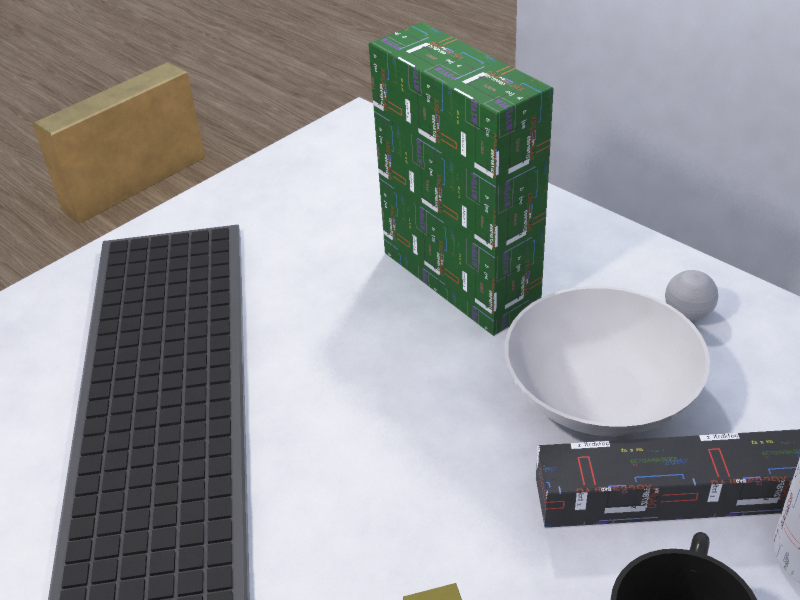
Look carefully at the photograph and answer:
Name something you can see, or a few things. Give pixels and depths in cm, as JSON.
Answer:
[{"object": "bowl", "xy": [606, 359], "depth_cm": 79.0}, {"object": "keyboard", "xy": [160, 428], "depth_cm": 74.1}]

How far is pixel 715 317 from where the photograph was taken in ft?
2.716

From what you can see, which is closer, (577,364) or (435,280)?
(577,364)

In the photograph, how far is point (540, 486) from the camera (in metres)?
0.683

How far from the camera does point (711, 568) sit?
1.793ft

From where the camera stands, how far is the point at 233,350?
80.7 cm

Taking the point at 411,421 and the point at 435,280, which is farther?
the point at 435,280

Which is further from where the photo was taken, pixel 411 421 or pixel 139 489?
pixel 411 421

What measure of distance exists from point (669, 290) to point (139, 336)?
0.445 metres

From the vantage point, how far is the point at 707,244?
128.5cm

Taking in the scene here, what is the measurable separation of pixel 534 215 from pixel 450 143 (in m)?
0.090

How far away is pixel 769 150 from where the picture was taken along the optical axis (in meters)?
1.148

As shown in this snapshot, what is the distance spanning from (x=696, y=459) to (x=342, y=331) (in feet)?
1.034

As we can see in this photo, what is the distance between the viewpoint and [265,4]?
3.567m

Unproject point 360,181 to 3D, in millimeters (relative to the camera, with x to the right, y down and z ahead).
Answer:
(-41, -122, 1011)

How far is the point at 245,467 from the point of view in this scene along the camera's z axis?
720 mm

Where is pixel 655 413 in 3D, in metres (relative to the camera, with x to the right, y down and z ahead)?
(0.192, 0.085, 0.737)

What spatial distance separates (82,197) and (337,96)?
87.2 cm
